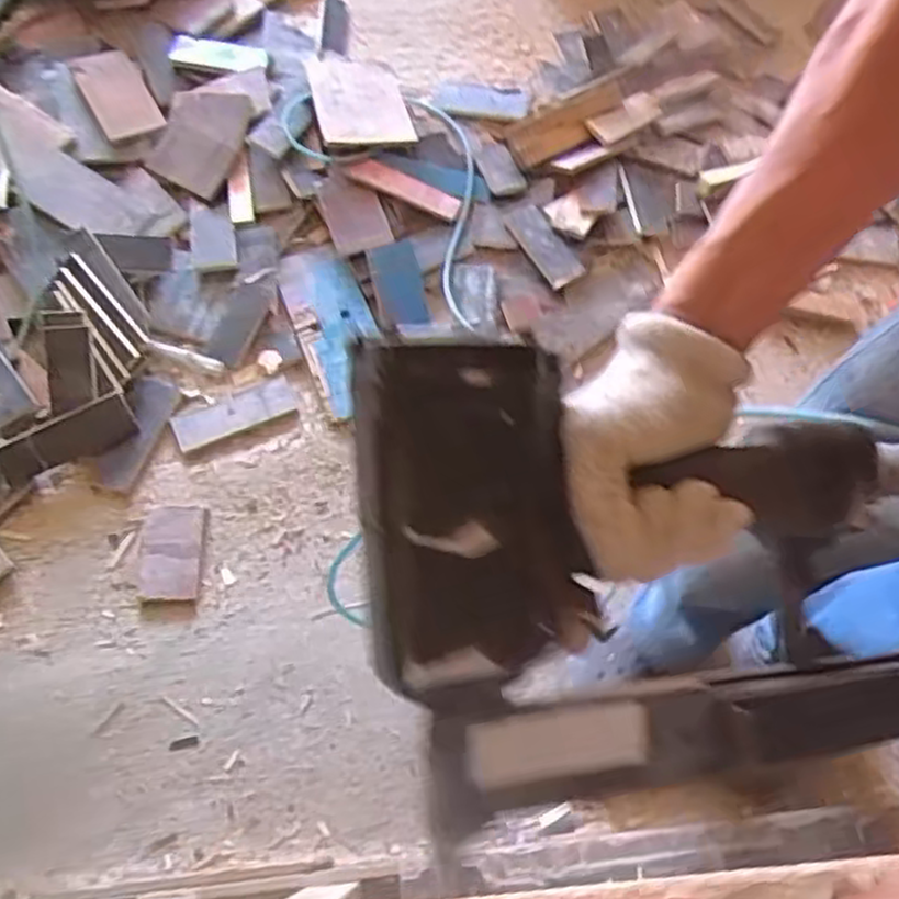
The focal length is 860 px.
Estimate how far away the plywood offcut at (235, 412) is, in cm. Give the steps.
Edges: (174, 439), (294, 388)
True size ≈ 19.8 cm
Size in the image = √((294 − 174)² + (439 − 388)²) = 130 px
Depth = focal length × true size / size in the image = 860 × 19.8 / 130 = 131.0 cm
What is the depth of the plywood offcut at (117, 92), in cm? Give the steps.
Edges: (95, 54), (140, 139)
True size ≈ 16.0 cm
Size in the image = √((140 − 95)² + (139 − 54)²) = 96 px
Depth = focal length × true size / size in the image = 860 × 16.0 / 96 = 143.3 cm
